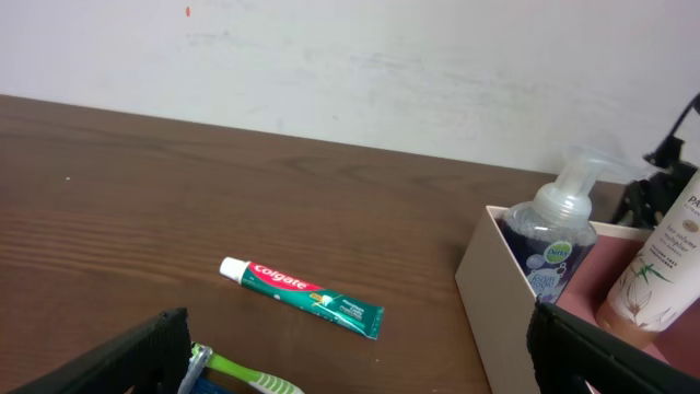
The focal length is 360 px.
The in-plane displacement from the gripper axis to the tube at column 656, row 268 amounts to 25.8 cm right and 11.3 cm down.
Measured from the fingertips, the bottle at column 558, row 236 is 25.1 cm away.
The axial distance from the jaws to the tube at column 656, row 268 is 17.1 cm.
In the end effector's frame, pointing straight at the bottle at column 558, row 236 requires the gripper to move down.
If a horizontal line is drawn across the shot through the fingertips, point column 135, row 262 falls above it.
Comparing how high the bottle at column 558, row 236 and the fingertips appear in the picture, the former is higher.
